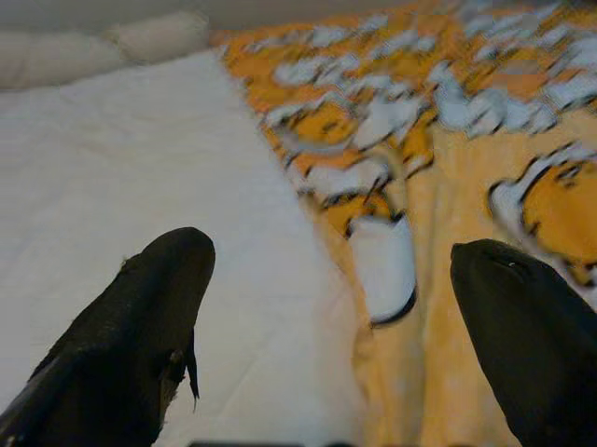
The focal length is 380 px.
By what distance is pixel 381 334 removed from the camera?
27.0 centimetres

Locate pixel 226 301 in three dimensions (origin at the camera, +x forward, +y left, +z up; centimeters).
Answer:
(34.2, 6.6, -6.7)

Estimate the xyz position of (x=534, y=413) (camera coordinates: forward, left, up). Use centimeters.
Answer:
(6.9, -4.2, -3.4)

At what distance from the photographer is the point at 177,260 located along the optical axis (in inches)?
3.22

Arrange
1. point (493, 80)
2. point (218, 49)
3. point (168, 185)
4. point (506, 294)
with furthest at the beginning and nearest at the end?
1. point (218, 49)
2. point (493, 80)
3. point (168, 185)
4. point (506, 294)

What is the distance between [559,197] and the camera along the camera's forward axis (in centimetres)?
36.4

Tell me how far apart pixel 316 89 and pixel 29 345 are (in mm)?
572

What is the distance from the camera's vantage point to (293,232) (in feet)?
1.343

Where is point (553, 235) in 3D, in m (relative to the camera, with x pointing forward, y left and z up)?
(0.334, -0.222, -0.008)

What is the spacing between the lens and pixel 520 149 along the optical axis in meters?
0.442

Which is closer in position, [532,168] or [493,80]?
[532,168]

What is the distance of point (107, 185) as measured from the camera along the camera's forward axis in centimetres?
54.0

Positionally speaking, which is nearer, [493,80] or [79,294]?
[79,294]

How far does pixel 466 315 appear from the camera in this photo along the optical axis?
9.4cm

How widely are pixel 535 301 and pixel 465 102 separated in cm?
55.6

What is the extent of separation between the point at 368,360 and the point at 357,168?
236 millimetres

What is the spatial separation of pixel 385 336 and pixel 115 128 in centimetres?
65.7

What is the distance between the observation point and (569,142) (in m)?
0.434

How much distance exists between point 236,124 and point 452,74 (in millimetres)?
378

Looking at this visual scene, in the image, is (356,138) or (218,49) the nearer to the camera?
(356,138)

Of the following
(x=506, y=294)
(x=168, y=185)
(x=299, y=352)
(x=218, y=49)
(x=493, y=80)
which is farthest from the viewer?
(x=218, y=49)

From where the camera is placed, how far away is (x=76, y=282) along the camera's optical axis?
0.384 metres

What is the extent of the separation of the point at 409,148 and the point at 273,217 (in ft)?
0.586
